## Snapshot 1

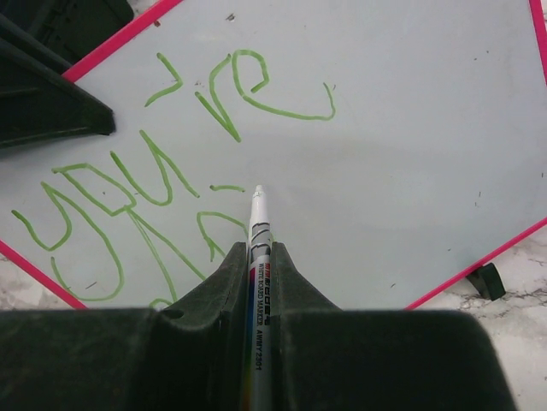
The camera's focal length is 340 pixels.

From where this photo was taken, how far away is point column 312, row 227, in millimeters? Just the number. 234
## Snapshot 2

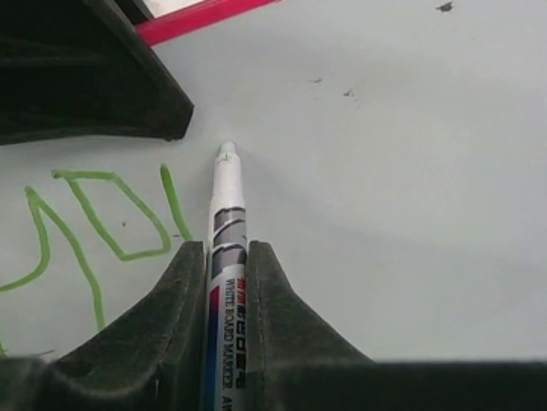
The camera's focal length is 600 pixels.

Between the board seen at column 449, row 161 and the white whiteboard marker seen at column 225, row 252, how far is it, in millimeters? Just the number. 102
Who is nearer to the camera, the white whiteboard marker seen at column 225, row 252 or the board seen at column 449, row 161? white whiteboard marker
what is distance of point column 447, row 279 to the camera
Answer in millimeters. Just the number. 235
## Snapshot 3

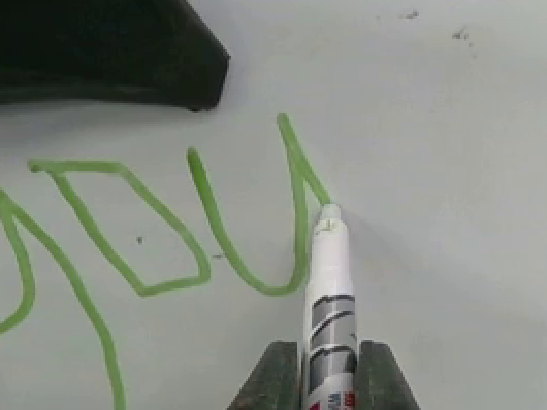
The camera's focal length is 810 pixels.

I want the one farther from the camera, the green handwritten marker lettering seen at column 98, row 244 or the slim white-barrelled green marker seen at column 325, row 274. green handwritten marker lettering
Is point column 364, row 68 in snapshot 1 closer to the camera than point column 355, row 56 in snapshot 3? No.
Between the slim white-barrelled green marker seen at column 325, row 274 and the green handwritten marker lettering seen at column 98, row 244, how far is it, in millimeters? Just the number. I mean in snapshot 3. 57
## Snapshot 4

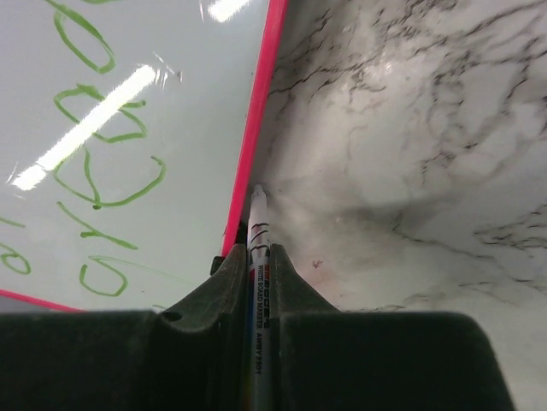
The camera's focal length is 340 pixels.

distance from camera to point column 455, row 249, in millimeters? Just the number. 134
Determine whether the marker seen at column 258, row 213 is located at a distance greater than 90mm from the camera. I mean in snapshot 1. Yes.
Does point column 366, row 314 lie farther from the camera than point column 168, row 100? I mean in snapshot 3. Yes.
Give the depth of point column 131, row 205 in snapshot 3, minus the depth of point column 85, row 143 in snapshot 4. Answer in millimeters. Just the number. 31
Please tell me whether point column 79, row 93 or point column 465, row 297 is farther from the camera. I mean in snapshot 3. point column 465, row 297
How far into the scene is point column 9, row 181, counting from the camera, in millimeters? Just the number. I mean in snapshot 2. 181
